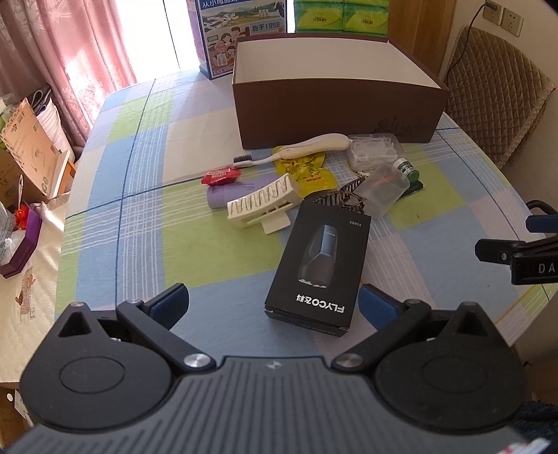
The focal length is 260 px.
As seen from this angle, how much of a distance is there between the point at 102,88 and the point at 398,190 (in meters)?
1.641

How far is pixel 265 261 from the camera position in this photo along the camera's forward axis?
0.967 feet

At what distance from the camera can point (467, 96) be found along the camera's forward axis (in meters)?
0.678

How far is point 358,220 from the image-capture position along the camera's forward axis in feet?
0.867

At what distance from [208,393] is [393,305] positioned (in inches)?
3.16

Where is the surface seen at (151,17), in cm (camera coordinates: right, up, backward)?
(-69.4, 116.3, -100.1)

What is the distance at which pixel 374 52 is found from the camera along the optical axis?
46.1cm

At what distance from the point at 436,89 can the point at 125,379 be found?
0.453 m

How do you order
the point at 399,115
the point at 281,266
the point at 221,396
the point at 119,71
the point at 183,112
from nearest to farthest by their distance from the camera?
the point at 221,396 < the point at 281,266 < the point at 399,115 < the point at 183,112 < the point at 119,71

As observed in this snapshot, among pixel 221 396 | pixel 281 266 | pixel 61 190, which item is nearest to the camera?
pixel 221 396

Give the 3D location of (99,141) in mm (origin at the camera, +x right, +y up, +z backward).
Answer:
(-376, 175, -451)

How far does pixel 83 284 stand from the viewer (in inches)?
11.02

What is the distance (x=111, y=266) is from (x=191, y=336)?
0.499 feet

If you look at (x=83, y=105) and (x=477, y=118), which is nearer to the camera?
(x=477, y=118)

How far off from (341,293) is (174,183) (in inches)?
11.26

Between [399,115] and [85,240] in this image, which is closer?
[85,240]

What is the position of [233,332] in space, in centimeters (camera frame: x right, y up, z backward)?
(-4.2, -11.3, -24.8)

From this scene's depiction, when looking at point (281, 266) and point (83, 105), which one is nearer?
point (281, 266)

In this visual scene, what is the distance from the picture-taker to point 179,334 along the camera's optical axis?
0.249 meters

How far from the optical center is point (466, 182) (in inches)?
13.65

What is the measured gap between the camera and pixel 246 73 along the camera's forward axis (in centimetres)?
49.3

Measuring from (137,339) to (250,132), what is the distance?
1.124ft

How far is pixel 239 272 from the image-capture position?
28.7cm
